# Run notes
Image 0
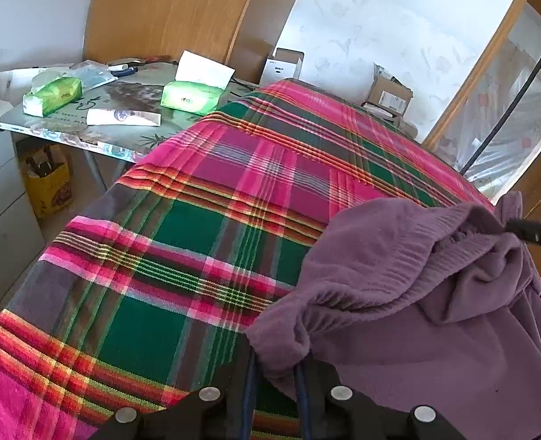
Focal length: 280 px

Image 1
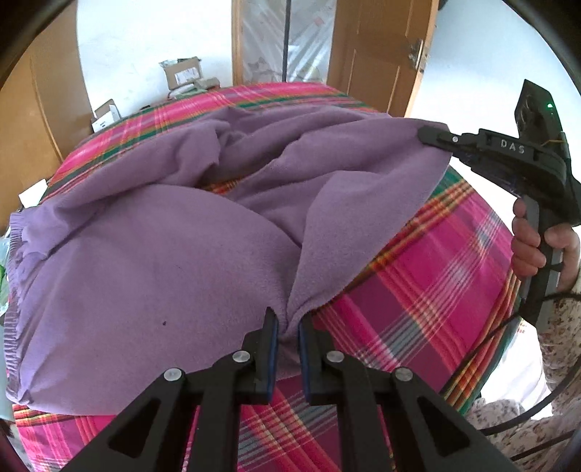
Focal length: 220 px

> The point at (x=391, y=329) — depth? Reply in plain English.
The point at (x=391, y=329) lies at roughly 14.3 cm from the camera.
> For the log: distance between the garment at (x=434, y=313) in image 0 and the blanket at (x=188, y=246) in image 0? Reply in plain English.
Between the garment at (x=434, y=313) in image 0 and the blanket at (x=188, y=246) in image 0, the distance is 18.2 cm.
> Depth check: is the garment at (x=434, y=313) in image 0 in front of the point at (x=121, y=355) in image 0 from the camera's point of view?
no
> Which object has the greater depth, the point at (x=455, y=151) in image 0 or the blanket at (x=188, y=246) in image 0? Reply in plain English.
From the camera's viewpoint, the farther of the point at (x=455, y=151) in image 0 and the blanket at (x=188, y=246) in image 0 is the point at (x=455, y=151) in image 0.
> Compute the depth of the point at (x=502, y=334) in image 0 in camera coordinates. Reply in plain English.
Relative to the camera, the point at (x=502, y=334) in image 0 sits at a depth of 17.8 cm.
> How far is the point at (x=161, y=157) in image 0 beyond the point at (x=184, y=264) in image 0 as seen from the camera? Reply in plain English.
From the camera, the point at (x=161, y=157) in image 0 is more distant than the point at (x=184, y=264) in image 0 by 6.0 cm.
